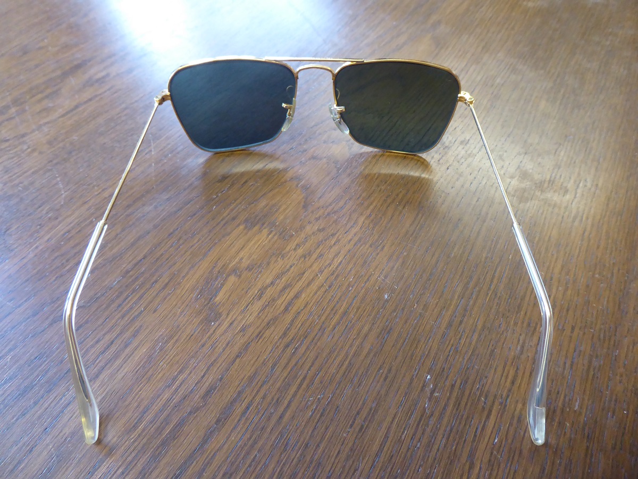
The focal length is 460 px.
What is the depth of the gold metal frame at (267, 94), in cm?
20.3
